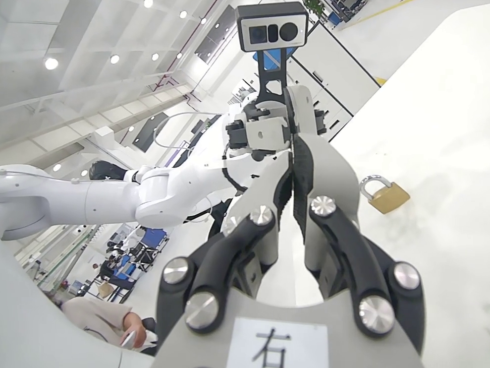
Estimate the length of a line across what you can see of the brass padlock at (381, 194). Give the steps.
True size ≈ 4.2 cm
Opposite edges: (372, 206), (391, 182)
Size in pixels = √((391 - 372)² + (206 - 182)²) = 31 px
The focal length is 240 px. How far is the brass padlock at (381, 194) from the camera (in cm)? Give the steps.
Distance from the camera = focal length · true size / size in pixels = 240 · 4.2 / 31 = 32.5 cm
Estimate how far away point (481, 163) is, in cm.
25.1
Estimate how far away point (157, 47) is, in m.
5.335
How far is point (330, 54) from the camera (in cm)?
203.5
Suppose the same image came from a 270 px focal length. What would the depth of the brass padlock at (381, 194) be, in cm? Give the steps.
Distance from the camera = focal length · true size / size in pixels = 270 · 4.2 / 31 = 36.6 cm
